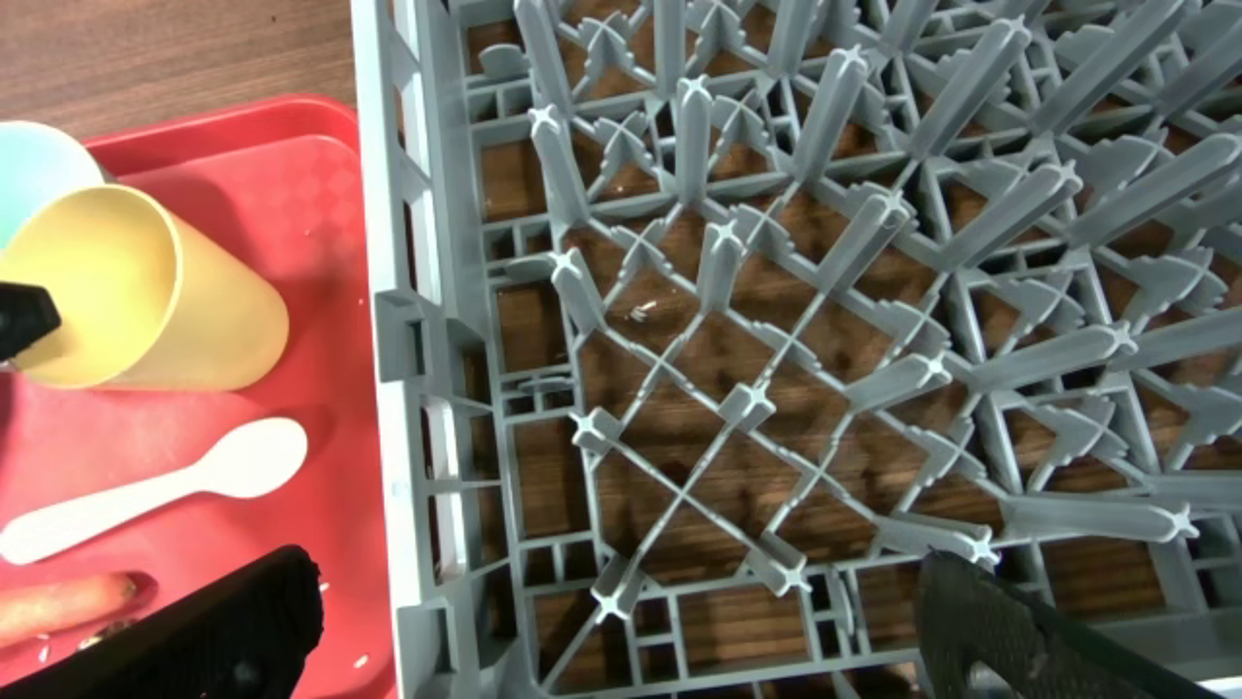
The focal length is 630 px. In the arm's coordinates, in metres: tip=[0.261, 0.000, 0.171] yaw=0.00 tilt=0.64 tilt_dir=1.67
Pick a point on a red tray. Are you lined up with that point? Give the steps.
Red tray: at (247, 167)
Going straight down, the gripper lands at: (647, 516)
Error right in the picture ≈ -0.211 m
Error up in the picture ≈ 0.174 m
Picture right, in the arm's axes = (cos(yaw), sin(yaw)) = (cos(0.00), sin(0.00)) = (1.000, 0.000)
Picture up, in the arm's axes = (-sin(yaw), cos(yaw)) = (0.000, 1.000)
Move = error right · picture right + error up · picture up = -0.211 · (1.000, 0.000) + 0.174 · (0.000, 1.000) = (-0.211, 0.174) m
New position = tip + move = (0.261, 0.000) + (-0.211, 0.174) = (0.050, 0.174) m
Distance to move = √((-0.211)² + 0.174²) = 0.273 m
Lined up (within 0.02 m)? 0.273 ≥ 0.02, so no
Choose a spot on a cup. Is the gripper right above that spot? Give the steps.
Cup: at (175, 319)
Going straight down, the gripper lands at: (647, 516)
Error right in the picture ≈ -0.169 m
Error up in the picture ≈ 0.070 m
Picture right, in the arm's axes = (cos(yaw), sin(yaw)) = (cos(0.00), sin(0.00)) = (1.000, 0.000)
Picture up, in the arm's axes = (-sin(yaw), cos(yaw)) = (0.000, 1.000)
Move = error right · picture right + error up · picture up = -0.169 · (1.000, 0.000) + 0.070 · (0.000, 1.000) = (-0.169, 0.070) m
New position = tip + move = (0.261, 0.000) + (-0.169, 0.070) = (0.092, 0.070) m
Distance to move = √((-0.169)² + 0.070²) = 0.183 m
Lined up (within 0.02 m)? 0.183 ≥ 0.02, so no
